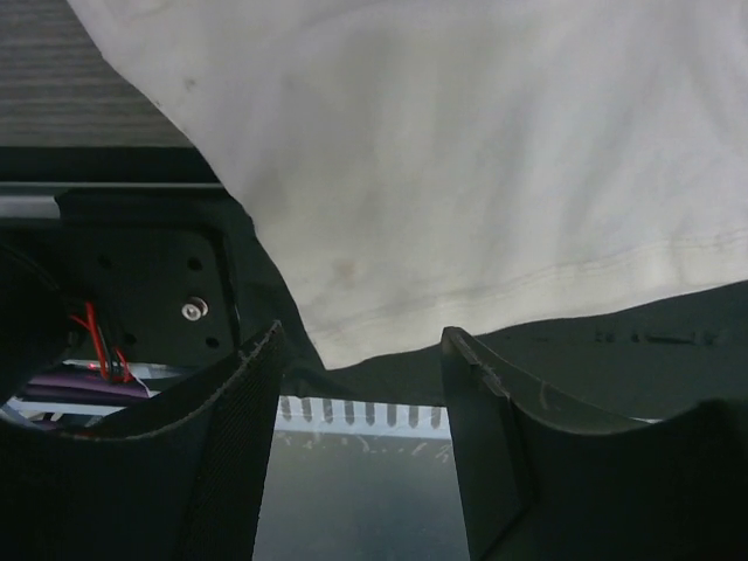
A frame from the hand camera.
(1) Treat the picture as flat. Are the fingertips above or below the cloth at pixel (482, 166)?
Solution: below
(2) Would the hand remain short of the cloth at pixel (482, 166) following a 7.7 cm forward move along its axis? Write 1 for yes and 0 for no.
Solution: 0
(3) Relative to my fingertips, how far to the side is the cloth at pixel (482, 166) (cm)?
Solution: right: 4.4
